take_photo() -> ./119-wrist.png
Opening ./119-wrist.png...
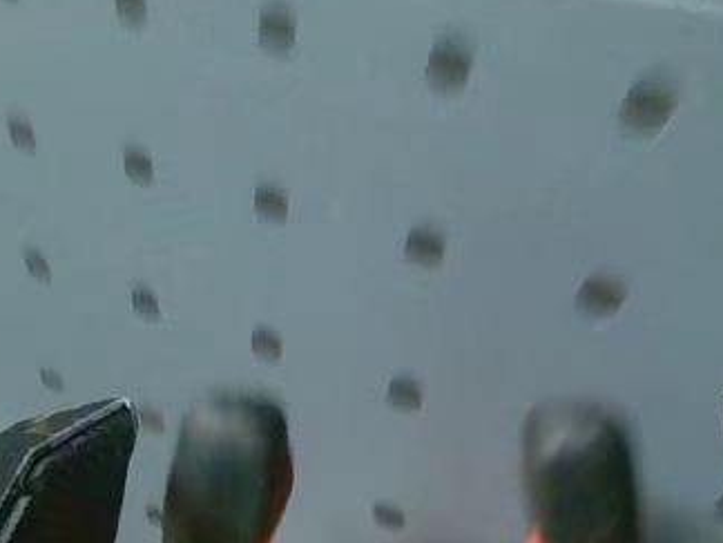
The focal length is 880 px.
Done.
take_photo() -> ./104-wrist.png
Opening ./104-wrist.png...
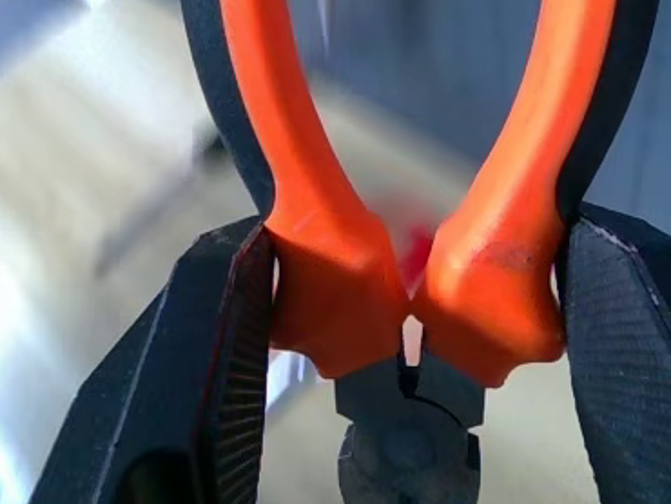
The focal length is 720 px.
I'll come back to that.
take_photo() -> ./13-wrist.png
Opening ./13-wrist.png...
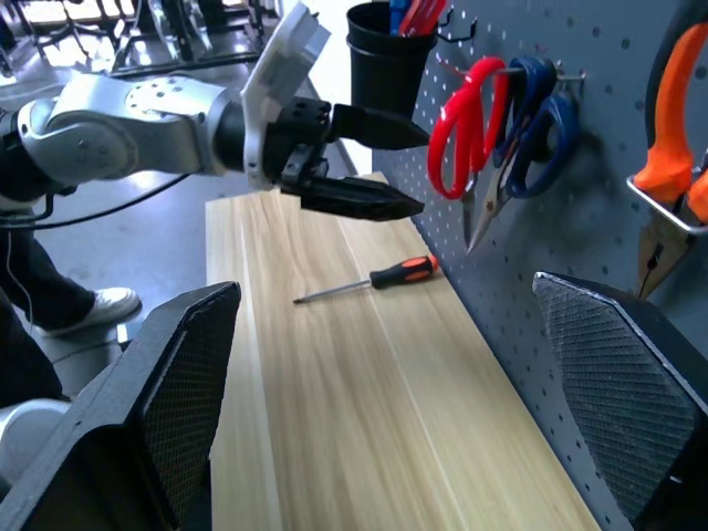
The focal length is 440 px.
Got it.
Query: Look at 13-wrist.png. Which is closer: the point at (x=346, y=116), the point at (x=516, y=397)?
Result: The point at (x=346, y=116)
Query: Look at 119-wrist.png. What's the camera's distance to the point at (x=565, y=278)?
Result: 114 mm
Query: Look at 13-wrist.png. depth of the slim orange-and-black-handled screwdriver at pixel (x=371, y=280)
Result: 521 mm
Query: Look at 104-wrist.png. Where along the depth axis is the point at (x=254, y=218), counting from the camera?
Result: 91 mm
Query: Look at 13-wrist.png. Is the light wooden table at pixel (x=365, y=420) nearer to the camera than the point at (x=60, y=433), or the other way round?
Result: The point at (x=60, y=433)
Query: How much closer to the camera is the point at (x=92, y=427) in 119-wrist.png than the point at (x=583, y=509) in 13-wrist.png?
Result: 248 mm
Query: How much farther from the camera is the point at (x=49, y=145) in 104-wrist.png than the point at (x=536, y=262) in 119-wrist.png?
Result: 423 mm
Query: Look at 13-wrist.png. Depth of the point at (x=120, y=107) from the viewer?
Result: 296 mm
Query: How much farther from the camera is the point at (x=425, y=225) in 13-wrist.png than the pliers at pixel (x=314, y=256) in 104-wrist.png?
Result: 497 mm
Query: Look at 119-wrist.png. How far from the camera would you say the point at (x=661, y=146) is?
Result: 103 mm
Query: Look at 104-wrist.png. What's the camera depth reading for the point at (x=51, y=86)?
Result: 579 mm
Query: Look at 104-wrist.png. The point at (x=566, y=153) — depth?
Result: 82 mm
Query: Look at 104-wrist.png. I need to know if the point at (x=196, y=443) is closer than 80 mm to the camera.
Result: Yep
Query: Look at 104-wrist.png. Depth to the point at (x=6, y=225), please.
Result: 505 mm
